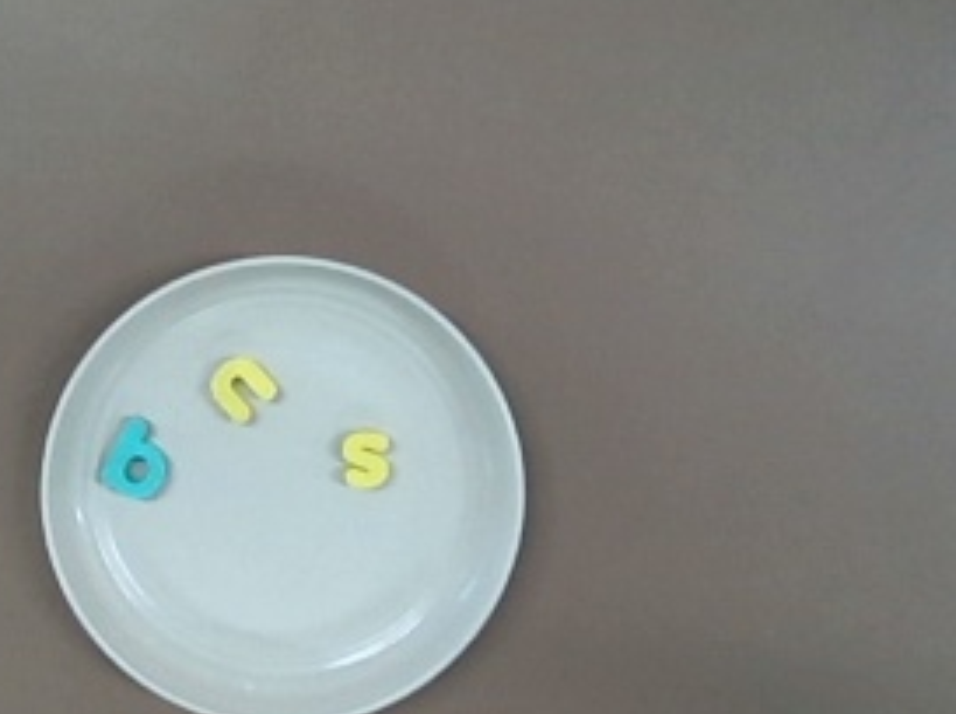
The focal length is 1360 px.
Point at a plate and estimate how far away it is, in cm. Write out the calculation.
Pixel: (281, 453)
Endpoints: (43, 491), (523, 491)
Size in the image = 523 − 43 = 480 px
Actual size ≈ 20.0 cm
Depth = focal length × actual size / size in the image = 1360 × 20.0 / 480 = 56.7 cm
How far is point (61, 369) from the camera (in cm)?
57.3
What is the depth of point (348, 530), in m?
0.581
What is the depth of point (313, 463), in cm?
57.6
